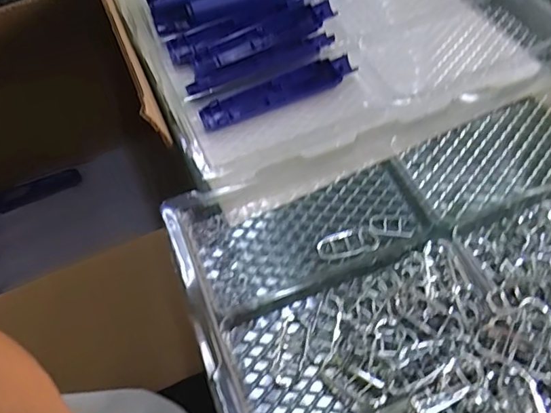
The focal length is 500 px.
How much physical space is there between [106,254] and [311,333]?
29.5cm

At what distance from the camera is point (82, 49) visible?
0.721m

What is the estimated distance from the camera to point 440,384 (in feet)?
1.124

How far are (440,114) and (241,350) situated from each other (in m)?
0.293

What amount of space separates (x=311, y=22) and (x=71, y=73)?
0.396 meters

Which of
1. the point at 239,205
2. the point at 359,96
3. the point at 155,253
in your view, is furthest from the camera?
the point at 155,253

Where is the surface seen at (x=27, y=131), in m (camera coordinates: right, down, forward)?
(-0.406, -0.122, 0.825)

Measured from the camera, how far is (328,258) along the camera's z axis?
1.400 ft

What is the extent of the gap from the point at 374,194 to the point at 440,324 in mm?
132

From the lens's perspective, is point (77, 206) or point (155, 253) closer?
point (155, 253)

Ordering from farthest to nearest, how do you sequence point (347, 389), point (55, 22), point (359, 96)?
point (55, 22) > point (359, 96) > point (347, 389)

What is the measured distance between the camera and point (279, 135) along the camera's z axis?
19.13 inches

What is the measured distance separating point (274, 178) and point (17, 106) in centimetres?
52.1

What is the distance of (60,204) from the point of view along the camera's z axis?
0.904 m

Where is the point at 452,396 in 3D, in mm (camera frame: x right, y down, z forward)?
(119, 127, 338)

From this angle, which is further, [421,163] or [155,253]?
[155,253]

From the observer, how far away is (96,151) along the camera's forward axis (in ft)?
2.996

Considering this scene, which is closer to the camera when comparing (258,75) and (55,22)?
(258,75)

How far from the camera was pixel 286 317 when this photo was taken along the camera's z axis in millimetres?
399

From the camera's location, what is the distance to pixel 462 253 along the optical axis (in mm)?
411

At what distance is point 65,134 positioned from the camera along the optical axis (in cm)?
86.2

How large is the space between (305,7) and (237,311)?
1.202 feet

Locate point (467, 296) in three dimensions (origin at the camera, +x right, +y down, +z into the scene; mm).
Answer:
(149, 69, 390)
